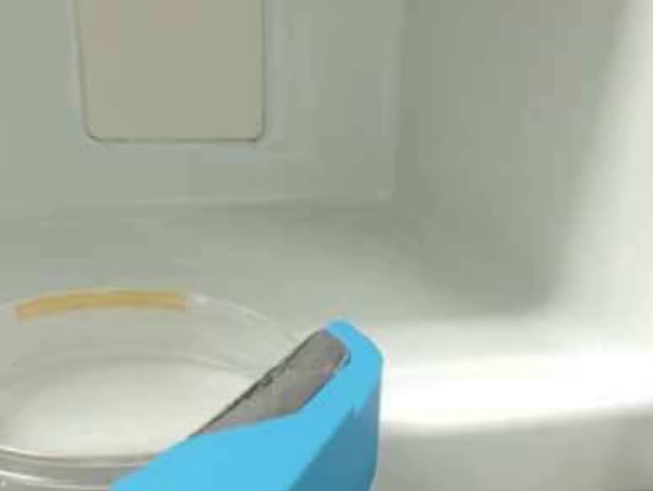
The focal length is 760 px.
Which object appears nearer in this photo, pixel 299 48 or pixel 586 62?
pixel 586 62

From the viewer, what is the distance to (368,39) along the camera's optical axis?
42.8 centimetres

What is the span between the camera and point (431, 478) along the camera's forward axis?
21.9 cm

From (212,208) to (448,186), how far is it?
13.6cm

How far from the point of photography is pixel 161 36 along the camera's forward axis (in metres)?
0.415

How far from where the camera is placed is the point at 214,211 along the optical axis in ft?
1.388

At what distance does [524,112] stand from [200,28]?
195 mm

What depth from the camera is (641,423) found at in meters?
0.225

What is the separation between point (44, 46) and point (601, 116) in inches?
11.46

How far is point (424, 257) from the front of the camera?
34.9cm

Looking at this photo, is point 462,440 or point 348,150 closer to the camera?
point 462,440

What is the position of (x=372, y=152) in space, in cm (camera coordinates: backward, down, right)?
(-44.7, -5.4, 2.7)

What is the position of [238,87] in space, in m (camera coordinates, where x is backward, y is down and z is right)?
(-0.427, -0.087, -0.049)

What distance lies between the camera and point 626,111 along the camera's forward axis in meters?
0.241

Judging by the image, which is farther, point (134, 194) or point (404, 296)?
point (134, 194)

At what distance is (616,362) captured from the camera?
9.44 inches

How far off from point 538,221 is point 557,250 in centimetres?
1.7
